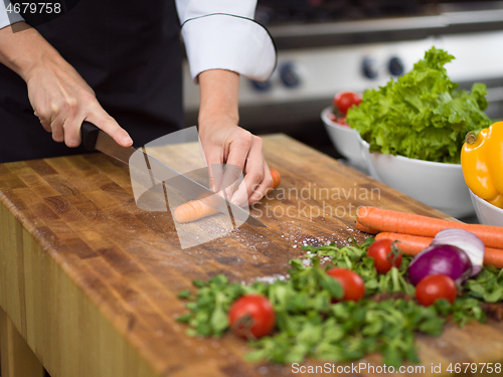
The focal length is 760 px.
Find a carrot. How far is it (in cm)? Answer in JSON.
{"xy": [205, 209], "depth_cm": 100.3}
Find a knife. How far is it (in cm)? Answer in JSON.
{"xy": [163, 172], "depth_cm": 107.0}
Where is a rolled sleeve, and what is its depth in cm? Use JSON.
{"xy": [228, 45], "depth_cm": 116.9}
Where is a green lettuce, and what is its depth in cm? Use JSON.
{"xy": [421, 113], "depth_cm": 105.6}
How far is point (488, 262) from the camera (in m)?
0.895
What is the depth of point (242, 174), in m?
1.073
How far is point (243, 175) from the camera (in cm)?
107.7
